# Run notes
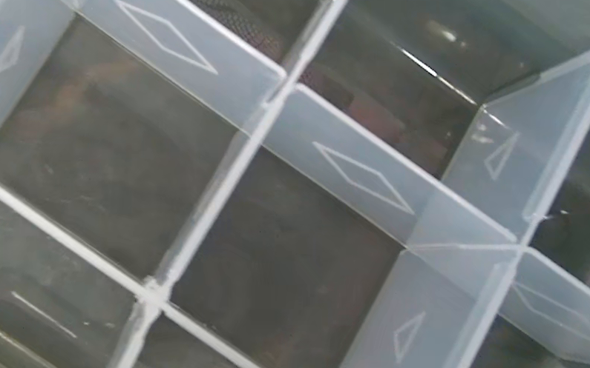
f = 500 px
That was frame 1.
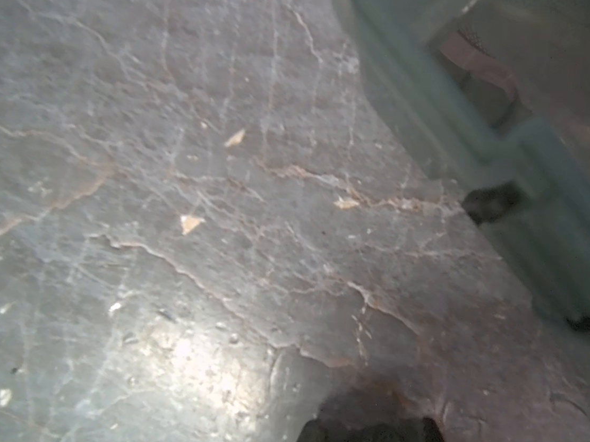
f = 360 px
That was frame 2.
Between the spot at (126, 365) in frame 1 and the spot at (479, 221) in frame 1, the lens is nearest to the spot at (126, 365) in frame 1.
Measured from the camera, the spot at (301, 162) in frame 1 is 0.18 meters away.
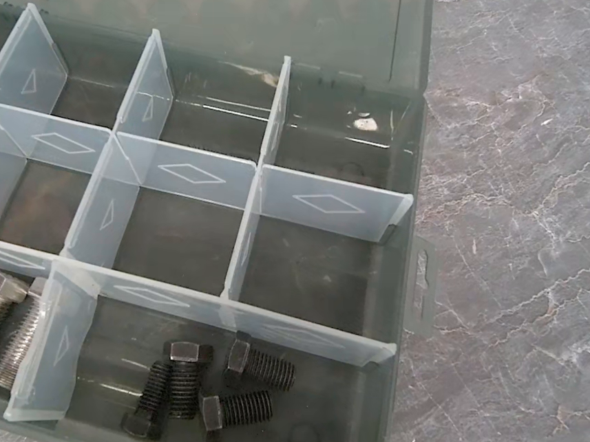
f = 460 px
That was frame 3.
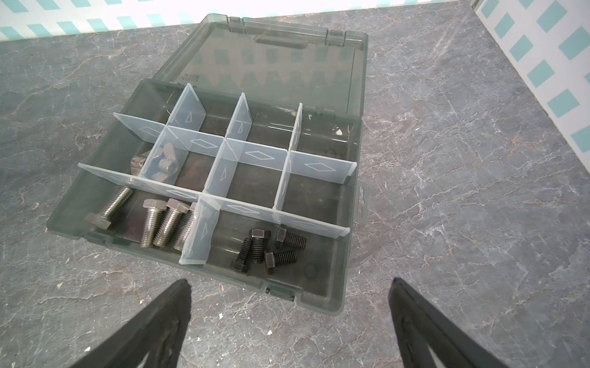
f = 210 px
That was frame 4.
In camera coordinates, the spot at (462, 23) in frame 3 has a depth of 0.34 meters.
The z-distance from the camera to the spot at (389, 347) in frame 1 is 0.17 meters.
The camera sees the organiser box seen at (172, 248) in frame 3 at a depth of 0.25 meters.
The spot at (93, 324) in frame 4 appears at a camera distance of 0.21 meters.
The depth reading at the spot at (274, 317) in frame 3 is 0.19 meters.
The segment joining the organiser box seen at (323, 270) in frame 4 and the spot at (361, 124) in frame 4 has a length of 0.16 meters.
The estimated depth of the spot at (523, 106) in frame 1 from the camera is 0.19 meters.
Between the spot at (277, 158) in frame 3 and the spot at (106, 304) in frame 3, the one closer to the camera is the spot at (106, 304) in frame 3.
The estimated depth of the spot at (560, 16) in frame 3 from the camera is 0.35 meters.
